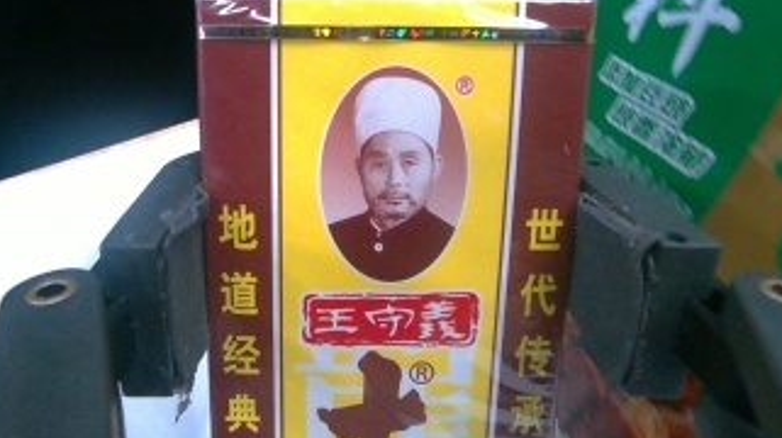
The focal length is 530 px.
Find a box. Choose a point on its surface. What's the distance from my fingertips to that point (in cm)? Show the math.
Where the fingertips would meet: pixel (374, 186), depth ~ 11.2 cm
Box: pixel (393, 100), depth ~ 7.9 cm
Ahead = object depth - fingertip depth = 7.9 - 11.2 = -3.3 cm
Right of the fingertips ~ 0.0 cm
Down from the fingertips ~ -1.5 cm
Distance = sqrt(ahead**2 + right**2 + down**2) = sqrt((-3.3)**2 + 0.0**2 + (-1.5)**2) = 3.6 cm
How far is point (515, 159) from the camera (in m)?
0.08
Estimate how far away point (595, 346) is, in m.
0.08
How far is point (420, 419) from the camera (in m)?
0.09
